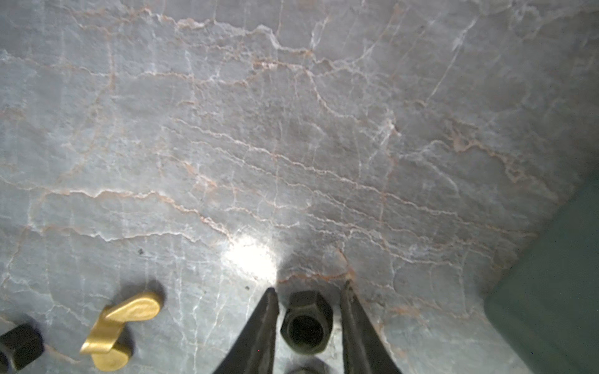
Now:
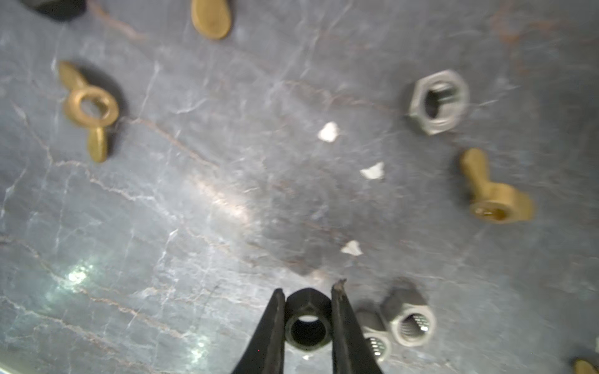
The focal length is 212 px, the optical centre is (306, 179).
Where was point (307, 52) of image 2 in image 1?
[192, 359]
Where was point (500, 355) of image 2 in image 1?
out of view
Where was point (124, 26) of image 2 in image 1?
[65, 358]
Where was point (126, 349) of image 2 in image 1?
out of view
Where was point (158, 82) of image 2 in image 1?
out of view
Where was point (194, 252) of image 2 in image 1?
out of view
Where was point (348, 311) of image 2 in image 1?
on the gripper
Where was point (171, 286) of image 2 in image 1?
out of view
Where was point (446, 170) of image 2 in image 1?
out of view
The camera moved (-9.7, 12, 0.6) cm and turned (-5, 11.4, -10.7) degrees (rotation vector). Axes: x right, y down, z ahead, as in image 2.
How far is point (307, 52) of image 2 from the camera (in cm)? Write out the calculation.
In image 1: (192, 359)
Lens distortion: small, but non-square pixels can throw off triangulation
Depth: about 9.7 cm
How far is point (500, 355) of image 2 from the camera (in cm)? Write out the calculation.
In image 1: out of view, so can't triangulate
Depth: about 13.5 cm
